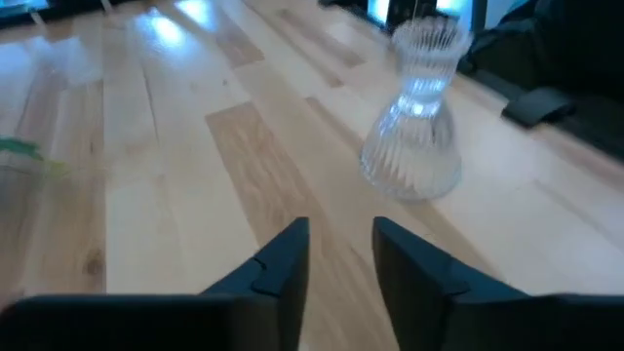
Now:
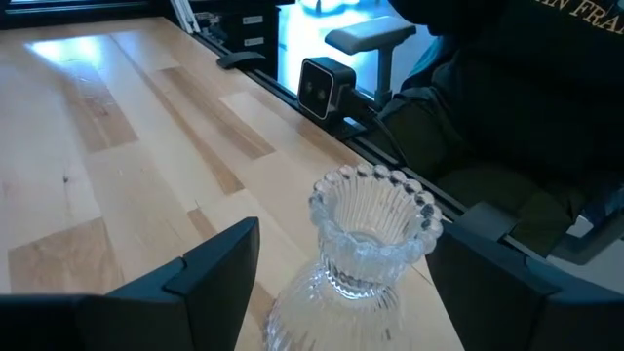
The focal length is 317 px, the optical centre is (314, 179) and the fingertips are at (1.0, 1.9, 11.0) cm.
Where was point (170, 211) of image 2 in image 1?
[293, 98]
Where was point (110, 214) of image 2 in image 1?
[257, 100]
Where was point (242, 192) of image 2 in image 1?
[342, 87]
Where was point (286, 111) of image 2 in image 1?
[375, 34]
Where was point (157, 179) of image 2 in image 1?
[282, 81]
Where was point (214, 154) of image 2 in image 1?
[321, 65]
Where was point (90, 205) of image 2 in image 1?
[242, 94]
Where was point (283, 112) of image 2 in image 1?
[373, 35]
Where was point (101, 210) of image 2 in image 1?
[250, 97]
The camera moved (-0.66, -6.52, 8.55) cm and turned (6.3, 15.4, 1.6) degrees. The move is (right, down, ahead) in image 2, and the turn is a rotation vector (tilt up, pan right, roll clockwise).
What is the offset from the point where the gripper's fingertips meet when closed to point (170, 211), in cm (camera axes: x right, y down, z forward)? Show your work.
Match in image 1: (293, 98)
Lens distortion: small
Without the rotation = (293, 98) rotated by (-6.3, -15.4, -1.6) degrees = (203, 133)
Shift in y = 133 - 211 = -78 px
Pixels from centre = 133 - 179 = -46 px
Depth = (focal length * move down - pixels from centre * move ahead) / shift = (317 * (-6.52) - (-46) * 8.55) / (-78) = (-2066.84 - (-393.3)) / (-78) = -1673.54 / (-78) = 21.5 cm
Right of the camera = (x - centre x) * depth / focal length = (170 - 314) * 21.5 / 317 = -9.8 cm
Down from the camera = (y - centre y) * depth / focal length = (211 - 179) * 21.5 / 317 = 2.2 cm
From the fingertips = (right, down, depth) - fingertips = (-9.8, 2.2, 21.5) - (1.0, 1.9, 11.0) = (-10.8, 0.3, 10.5) cm
Between the fingers? no
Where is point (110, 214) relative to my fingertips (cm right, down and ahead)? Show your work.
Match in image 1: (257, 100)
Lens distortion: small
Without the rotation = (257, 100) rotated by (-6.3, -15.4, -1.6) degrees = (163, 134)
Shift in y = 134 - 214 = -80 px
Pixels from centre = 134 - 179 = -45 px
Depth = (focal length * move down - pixels from centre * move ahead) / shift = (317 * (-6.52) - (-45) * 8.55) / (-80) = (-2066.84 - (-384.75)) / (-80) = -1682.09 / (-80) = 21.0 cm
Right of the camera ~ -13.7 cm
Down from the camera ~ 2.4 cm
From the fingertips = (right, down, depth) - fingertips = (-13.7, 2.4, 21.0) - (1.0, 1.9, 11.0) = (-14.7, 0.5, 10.0) cm
Between the fingers? no
